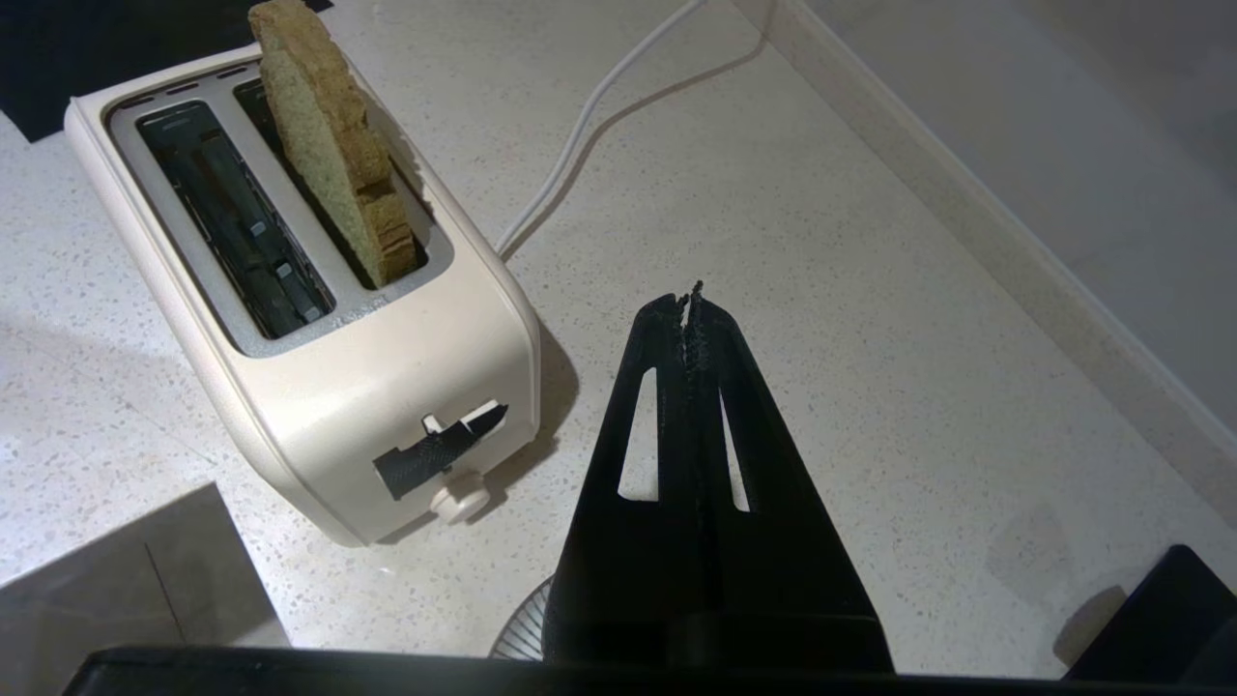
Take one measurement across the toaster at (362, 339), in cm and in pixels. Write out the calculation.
True span ≈ 25.1 cm
Endpoints: (208, 58), (461, 519)
Apparent span = √((461 − 208)² + (519 − 58)²) = 526 px
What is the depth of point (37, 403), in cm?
35.7
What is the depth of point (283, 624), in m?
0.321
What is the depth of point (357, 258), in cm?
27.9
